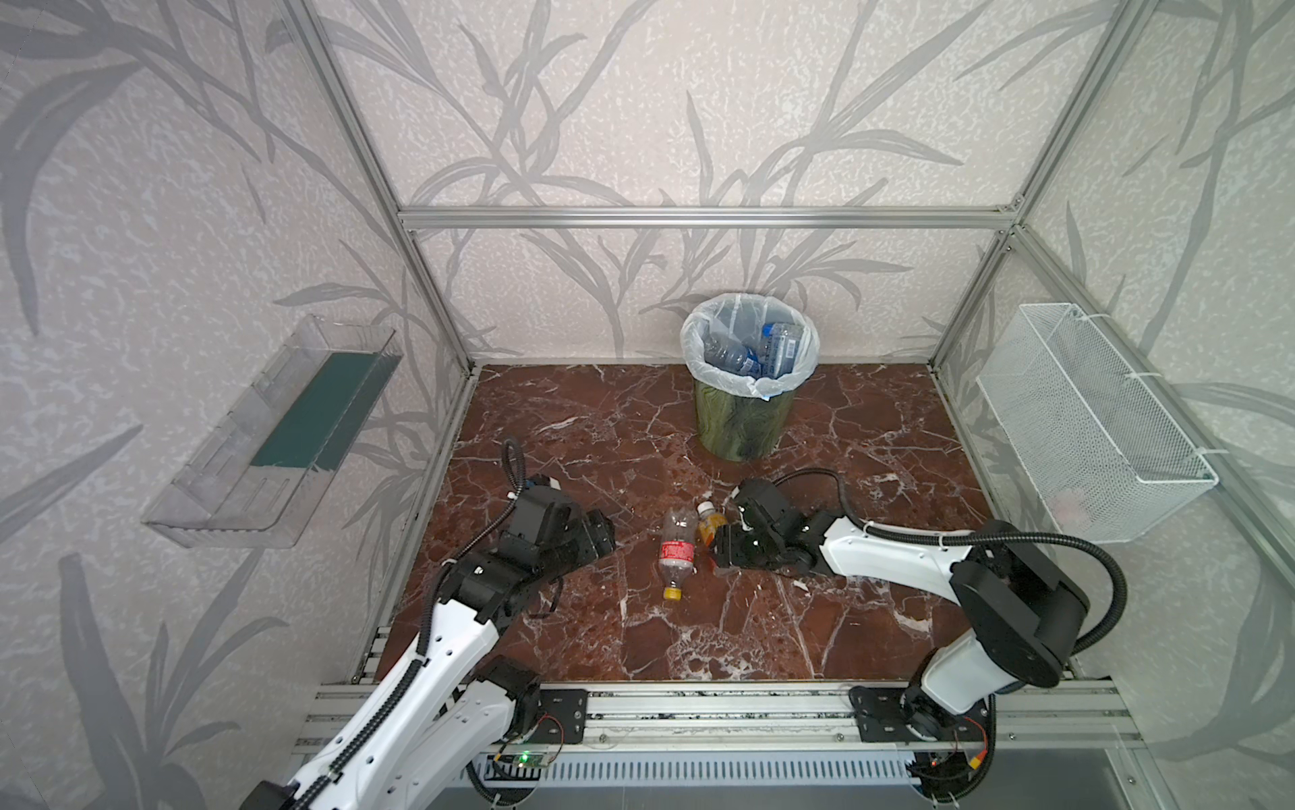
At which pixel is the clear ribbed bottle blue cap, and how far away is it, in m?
(784, 339), 0.913 m
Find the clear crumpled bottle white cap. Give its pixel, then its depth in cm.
(722, 349), 97.8 cm
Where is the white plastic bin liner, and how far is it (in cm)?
(748, 310), 98.8 cm
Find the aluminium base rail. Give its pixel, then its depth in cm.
(572, 733), 73.3 cm
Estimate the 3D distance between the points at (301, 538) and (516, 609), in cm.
28.5
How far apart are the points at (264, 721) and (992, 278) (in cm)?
146.8
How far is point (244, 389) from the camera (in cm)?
65.2
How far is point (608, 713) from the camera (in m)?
0.765
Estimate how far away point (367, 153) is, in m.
0.858
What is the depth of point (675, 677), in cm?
78.9
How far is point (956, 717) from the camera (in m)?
0.627
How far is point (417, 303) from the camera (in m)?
1.079
